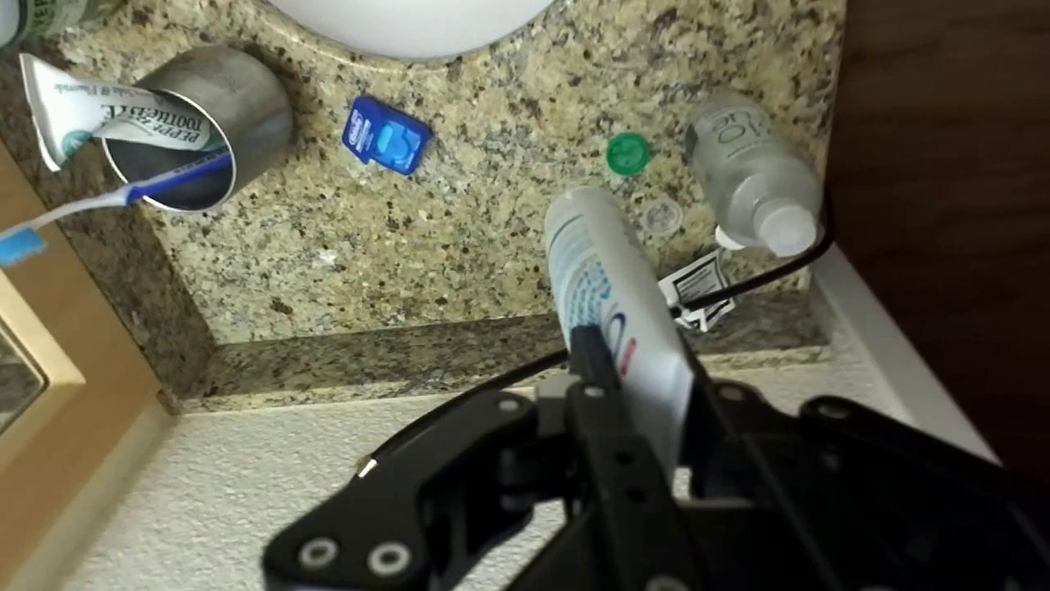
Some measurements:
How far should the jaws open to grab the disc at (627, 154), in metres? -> ~0.033 metres.
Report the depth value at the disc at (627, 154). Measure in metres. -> ~0.450 metres.
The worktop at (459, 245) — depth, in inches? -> ~20.3 inches.
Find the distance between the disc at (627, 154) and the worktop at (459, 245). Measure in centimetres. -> ~16.1 centimetres.
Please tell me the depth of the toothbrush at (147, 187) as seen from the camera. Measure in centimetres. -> ~37.6 centimetres.
